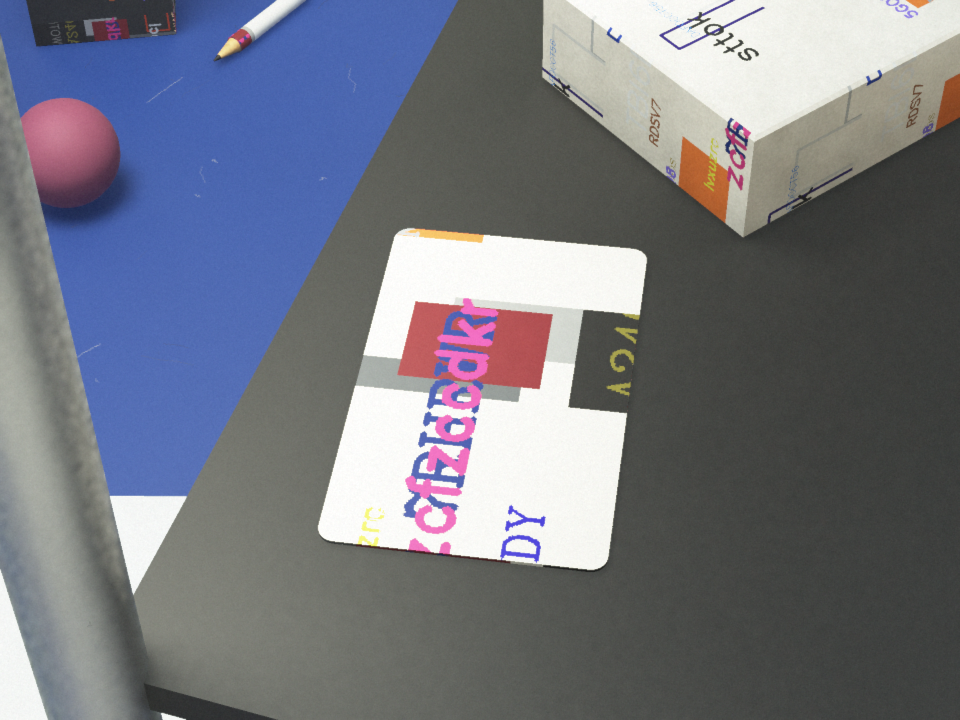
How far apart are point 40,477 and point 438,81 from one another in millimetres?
192

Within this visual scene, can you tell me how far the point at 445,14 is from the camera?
0.789 metres

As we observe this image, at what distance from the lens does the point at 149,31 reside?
30.64 inches

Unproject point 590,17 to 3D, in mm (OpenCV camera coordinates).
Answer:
(24, -75, 420)

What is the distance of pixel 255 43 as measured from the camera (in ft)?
2.550

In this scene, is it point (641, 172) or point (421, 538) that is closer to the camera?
point (421, 538)

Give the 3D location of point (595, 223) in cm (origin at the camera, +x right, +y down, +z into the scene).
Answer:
(2.5, -2.9, 41.4)

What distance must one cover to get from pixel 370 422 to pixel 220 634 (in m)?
0.055

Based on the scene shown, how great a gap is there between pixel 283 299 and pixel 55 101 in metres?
0.112

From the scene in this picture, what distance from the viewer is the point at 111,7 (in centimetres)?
76.8

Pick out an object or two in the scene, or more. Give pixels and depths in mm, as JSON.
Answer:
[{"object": "card", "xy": [491, 402], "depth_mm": 377}]

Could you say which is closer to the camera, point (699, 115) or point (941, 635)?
point (941, 635)

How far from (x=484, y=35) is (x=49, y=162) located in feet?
0.882

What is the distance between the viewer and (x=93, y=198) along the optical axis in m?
0.699

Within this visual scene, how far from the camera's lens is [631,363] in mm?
384

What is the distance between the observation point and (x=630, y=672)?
0.334 meters

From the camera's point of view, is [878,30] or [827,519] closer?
[827,519]

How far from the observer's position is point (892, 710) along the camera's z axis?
328 millimetres
